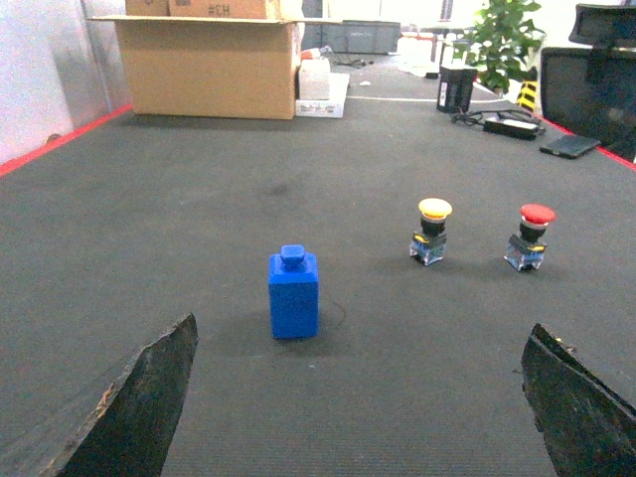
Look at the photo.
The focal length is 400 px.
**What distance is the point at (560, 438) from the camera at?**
8.4 centimeters

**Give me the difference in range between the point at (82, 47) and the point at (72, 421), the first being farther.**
96.9 centimeters

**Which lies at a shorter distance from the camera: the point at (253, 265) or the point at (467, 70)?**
the point at (253, 265)

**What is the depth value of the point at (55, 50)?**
94.0 centimeters

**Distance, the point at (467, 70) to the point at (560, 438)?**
130.8 centimeters

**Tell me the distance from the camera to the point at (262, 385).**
35.5 centimeters

